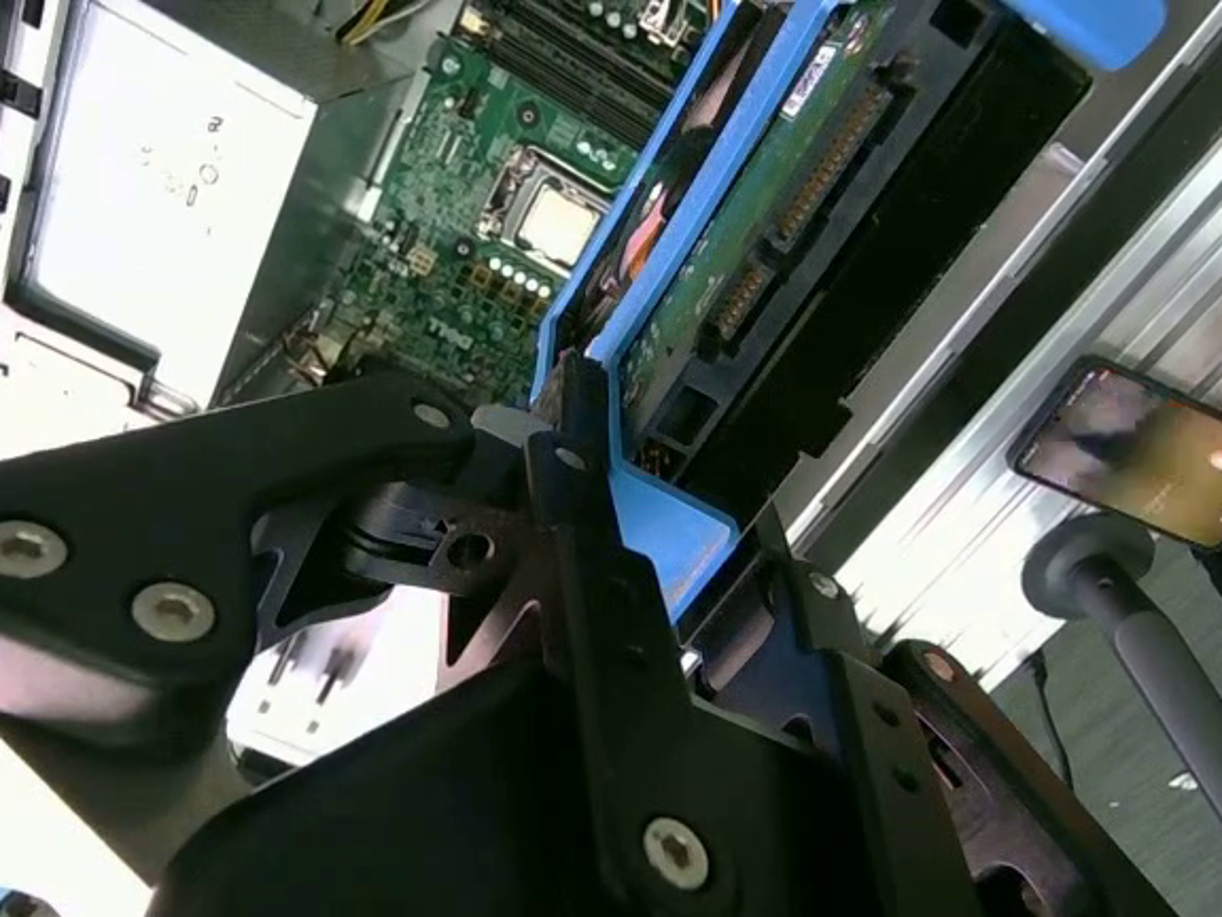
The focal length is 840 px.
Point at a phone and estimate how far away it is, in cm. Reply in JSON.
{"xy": [1123, 444], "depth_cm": 48.9}
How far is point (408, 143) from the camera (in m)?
0.419
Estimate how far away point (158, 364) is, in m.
0.331
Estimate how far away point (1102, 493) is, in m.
0.506
